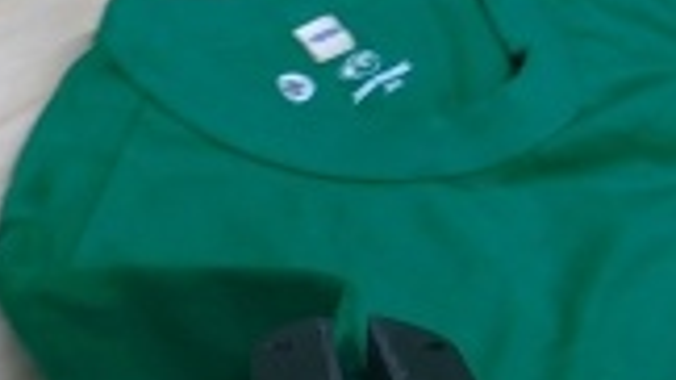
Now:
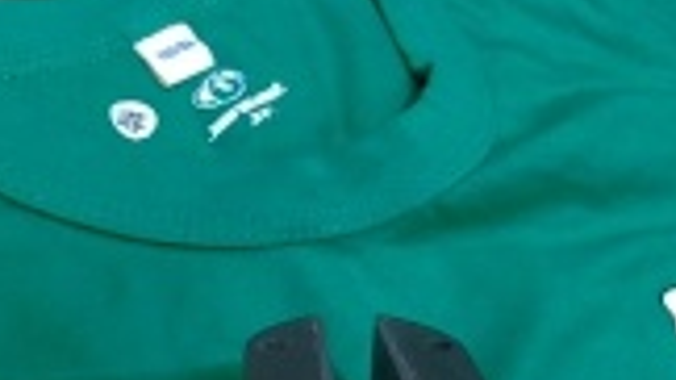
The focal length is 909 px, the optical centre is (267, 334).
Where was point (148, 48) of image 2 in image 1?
[304, 33]
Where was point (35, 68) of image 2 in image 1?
[223, 47]
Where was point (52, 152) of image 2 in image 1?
[239, 108]
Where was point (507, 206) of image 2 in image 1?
[589, 160]
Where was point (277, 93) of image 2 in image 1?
[405, 69]
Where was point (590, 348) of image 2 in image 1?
[657, 268]
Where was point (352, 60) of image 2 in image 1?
[462, 45]
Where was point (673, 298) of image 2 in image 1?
out of view
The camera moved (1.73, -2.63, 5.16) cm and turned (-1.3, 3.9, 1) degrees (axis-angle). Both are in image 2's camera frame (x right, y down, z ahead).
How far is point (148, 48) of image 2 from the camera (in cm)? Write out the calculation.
In image 1: (304, 33)
Lens distortion: small
Without the rotation = (304, 33) rotated by (1.3, -3.9, -1) degrees = (237, 10)
Parallax in x = 237 - 148 = 89 px
Pixels from centre = 237 - 267 = -30 px
Depth = (focal length * move right - pixels from centre * move ahead) / parallax = (909 * 1.73 - (-30) * 5.16) / 89 = (1572.57 - (-154.8)) / 89 = 1727.37 / 89 = 19.4 cm
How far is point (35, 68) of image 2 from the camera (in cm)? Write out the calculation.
In image 1: (223, 47)
Lens distortion: small
Without the rotation = (223, 47) rotated by (1.3, -3.9, -1) degrees = (155, 24)
Parallax in x = 155 - 35 = 120 px
Pixels from centre = 155 - 267 = -112 px
Depth = (focal length * move right - pixels from centre * move ahead) / parallax = (909 * 1.73 - (-112) * 5.16) / 120 = (1572.57 - (-577.92)) / 120 = 2150.49 / 120 = 17.9 cm
